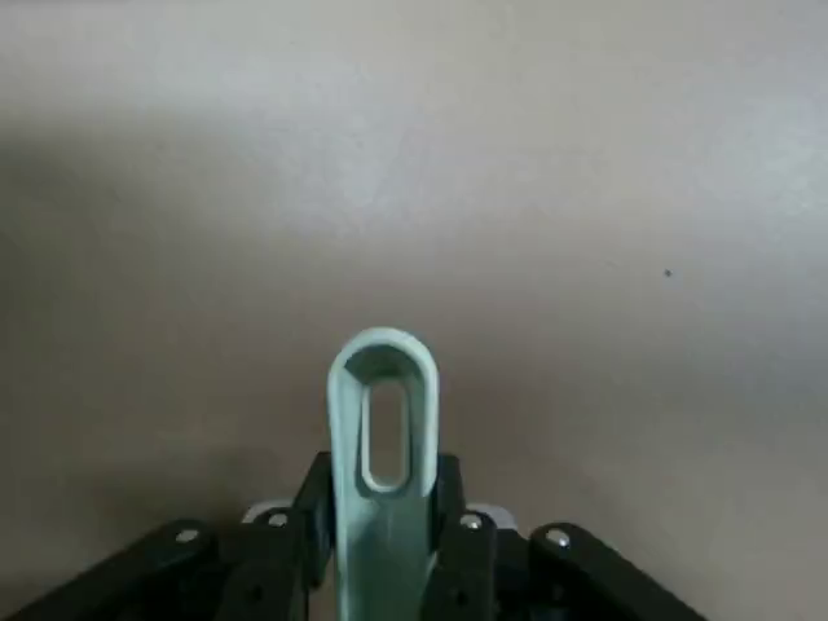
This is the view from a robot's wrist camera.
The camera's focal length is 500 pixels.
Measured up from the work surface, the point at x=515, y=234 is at 0 cm.
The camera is 26 cm above the work surface.
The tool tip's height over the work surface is 10 cm.
